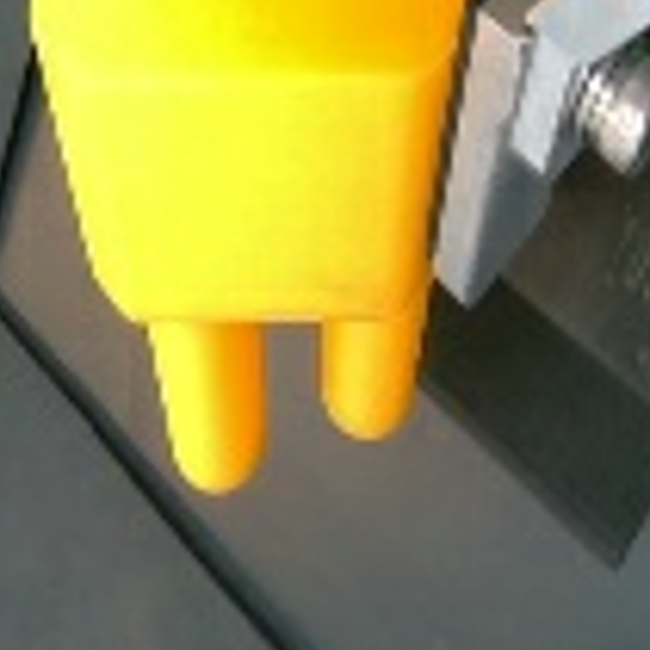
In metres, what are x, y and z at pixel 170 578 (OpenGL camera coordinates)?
(-0.065, -0.079, -0.404)

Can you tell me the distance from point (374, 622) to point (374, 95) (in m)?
0.292

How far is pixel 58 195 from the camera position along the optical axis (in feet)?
1.422

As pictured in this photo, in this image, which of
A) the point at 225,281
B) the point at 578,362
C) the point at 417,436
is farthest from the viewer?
the point at 417,436

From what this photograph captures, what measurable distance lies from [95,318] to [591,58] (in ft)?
1.167

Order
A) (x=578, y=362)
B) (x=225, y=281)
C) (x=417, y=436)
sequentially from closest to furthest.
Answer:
(x=225, y=281)
(x=578, y=362)
(x=417, y=436)

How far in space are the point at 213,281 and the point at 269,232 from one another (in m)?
0.011

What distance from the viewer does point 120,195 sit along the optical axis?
0.378ft

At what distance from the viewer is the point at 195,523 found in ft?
1.366

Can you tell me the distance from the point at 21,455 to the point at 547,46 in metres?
0.369

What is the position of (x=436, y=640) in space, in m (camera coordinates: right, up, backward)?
(0.040, -0.087, -0.366)

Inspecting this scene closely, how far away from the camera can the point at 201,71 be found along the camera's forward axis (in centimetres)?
10.4

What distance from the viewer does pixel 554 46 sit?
10.2cm

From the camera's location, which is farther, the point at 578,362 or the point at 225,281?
the point at 578,362

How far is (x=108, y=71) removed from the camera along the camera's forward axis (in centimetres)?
10.4

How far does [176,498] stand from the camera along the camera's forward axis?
0.420 metres

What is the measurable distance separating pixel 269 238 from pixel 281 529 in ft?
0.924

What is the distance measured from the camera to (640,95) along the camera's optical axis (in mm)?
103

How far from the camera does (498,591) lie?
0.351m

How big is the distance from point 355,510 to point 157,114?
0.918 feet

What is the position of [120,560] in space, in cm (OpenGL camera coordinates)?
(-8.7, -7.4, -40.8)

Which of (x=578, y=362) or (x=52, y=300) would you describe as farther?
(x=52, y=300)
